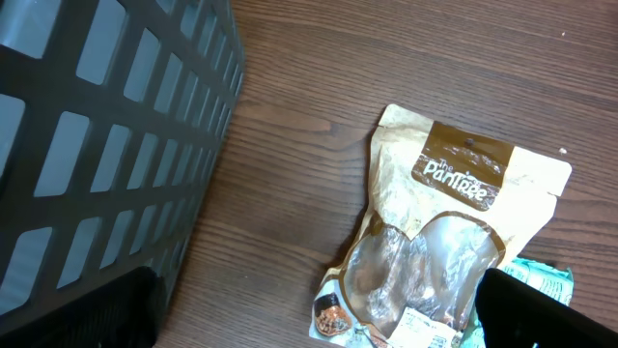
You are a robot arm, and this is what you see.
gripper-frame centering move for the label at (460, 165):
right by 4.9 inches, down by 1.4 inches
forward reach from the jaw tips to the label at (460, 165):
6.6 inches
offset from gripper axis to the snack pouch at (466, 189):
right by 5.1 inches, down by 2.1 inches
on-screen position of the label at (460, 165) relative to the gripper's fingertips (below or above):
above
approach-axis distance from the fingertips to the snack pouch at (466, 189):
6.2 inches
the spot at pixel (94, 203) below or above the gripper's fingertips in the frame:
above
